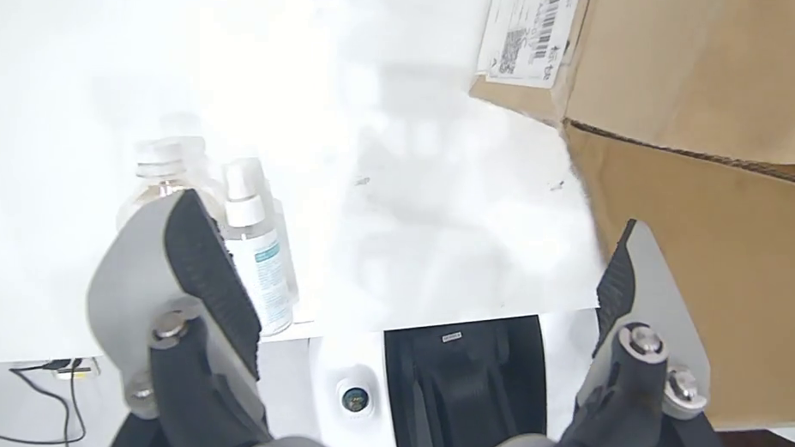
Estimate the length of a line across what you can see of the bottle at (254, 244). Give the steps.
Physical span ~ 13.8 cm
Endpoints: (224, 170), (287, 326)
Span in pixels = sqrt((287 - 224)**2 + (326 - 170)**2) = 168 px
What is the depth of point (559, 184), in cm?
37.3
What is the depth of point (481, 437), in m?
0.779
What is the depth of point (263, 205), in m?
0.335
